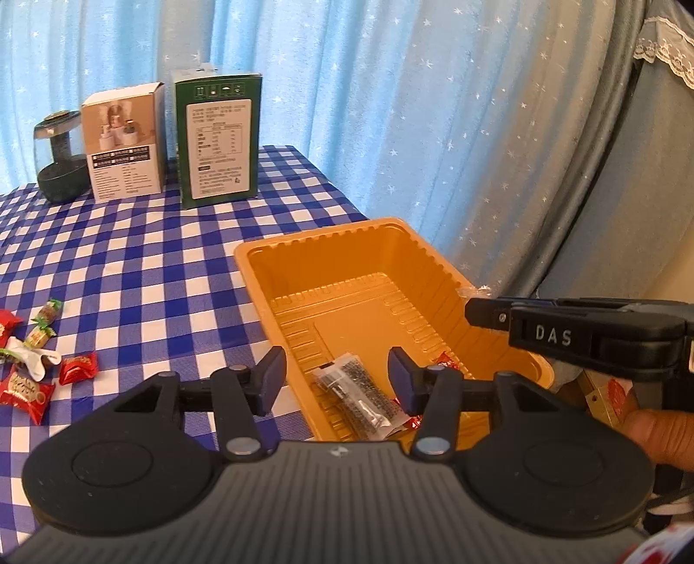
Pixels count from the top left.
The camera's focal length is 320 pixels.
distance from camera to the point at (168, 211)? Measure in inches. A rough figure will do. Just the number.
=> 18
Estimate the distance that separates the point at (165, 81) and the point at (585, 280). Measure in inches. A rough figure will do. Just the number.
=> 52
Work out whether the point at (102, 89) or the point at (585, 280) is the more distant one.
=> point at (585, 280)
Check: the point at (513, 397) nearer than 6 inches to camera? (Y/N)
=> Y
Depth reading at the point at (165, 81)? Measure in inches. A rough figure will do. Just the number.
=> 21
